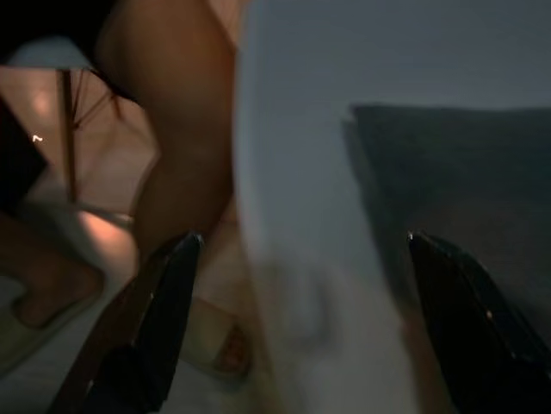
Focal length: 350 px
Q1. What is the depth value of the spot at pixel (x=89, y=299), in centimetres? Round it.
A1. ~71 cm

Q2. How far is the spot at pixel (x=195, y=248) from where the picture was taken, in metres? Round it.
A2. ~0.10 m

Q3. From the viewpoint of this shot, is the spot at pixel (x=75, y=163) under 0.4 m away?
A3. No

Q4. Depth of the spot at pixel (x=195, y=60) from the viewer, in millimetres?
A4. ~338 mm

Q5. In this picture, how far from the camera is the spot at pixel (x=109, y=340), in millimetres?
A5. ~66 mm

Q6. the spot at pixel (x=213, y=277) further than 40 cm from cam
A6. Yes

